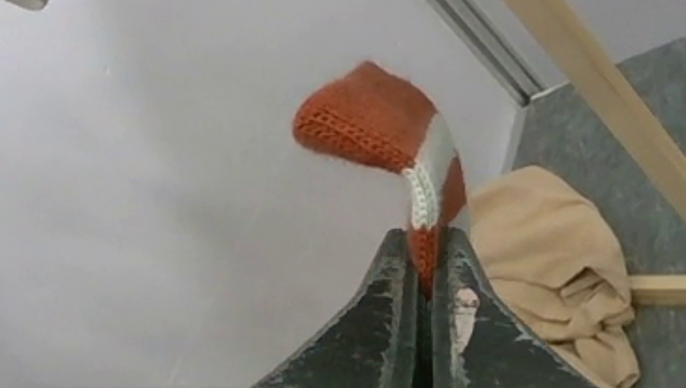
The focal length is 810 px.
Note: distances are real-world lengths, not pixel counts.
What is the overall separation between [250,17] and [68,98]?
19.1 centimetres

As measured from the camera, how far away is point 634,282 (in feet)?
2.038

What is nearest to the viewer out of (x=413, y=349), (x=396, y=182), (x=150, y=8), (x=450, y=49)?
(x=413, y=349)

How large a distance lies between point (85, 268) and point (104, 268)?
0.013 m

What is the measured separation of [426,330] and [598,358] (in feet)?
1.807

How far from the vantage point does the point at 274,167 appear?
0.700 metres

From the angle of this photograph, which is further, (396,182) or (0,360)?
(396,182)

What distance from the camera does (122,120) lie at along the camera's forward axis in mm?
617

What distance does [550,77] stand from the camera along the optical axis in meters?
0.942

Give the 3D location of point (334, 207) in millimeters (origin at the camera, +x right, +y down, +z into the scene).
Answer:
(-5, 11, 733)

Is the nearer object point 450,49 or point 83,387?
point 83,387

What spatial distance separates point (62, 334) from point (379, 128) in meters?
0.479

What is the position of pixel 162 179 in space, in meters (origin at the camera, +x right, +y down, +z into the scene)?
(-0.133, -0.012, 0.628)

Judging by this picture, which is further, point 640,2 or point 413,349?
point 640,2

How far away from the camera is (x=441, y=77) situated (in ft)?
2.896

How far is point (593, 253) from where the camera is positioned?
2.084 ft

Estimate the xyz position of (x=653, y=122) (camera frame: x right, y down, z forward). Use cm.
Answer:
(18.3, -4.2, 45.8)

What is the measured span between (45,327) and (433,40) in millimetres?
515

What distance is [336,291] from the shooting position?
2.335 ft

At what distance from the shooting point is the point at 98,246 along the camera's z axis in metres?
0.583

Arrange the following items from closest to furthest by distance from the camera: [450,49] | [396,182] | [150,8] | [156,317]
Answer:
[156,317], [150,8], [396,182], [450,49]

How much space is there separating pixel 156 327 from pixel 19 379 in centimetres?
9.6

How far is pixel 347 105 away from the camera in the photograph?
12.7cm
